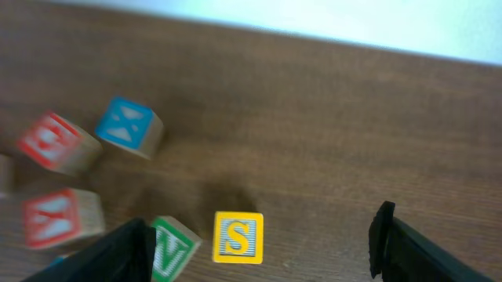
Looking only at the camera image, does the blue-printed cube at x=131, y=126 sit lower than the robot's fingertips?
No

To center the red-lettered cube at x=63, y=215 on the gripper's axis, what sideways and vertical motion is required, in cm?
11.9 cm left, then 4.0 cm down

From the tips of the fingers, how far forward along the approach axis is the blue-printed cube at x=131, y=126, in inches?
3.8 in

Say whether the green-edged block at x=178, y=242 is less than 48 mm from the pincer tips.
No

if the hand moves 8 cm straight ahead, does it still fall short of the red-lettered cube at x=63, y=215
No

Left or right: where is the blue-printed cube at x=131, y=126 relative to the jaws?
Left

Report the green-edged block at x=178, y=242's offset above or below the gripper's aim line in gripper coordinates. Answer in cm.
5.4 cm down

